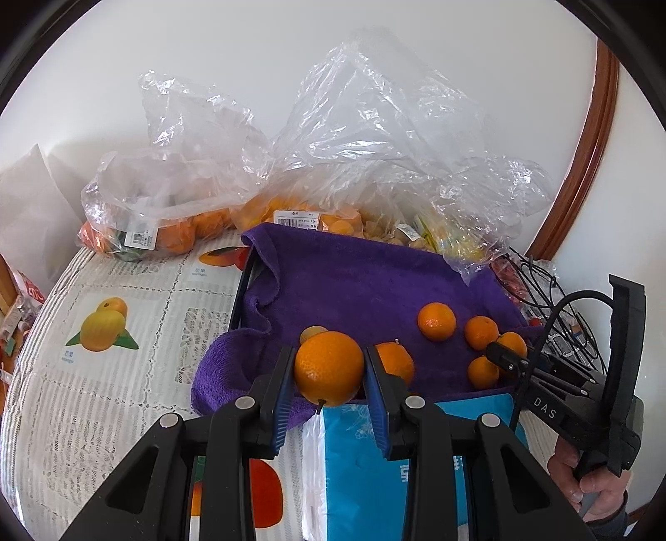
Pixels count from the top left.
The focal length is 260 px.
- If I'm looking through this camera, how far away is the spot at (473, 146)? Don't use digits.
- Eight inches.
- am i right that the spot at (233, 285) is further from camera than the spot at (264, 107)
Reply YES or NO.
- NO.
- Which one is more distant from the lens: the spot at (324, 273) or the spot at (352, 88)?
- The spot at (324, 273).
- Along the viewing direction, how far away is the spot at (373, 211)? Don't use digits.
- Twelve inches.
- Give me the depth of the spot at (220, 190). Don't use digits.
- Seven inches.
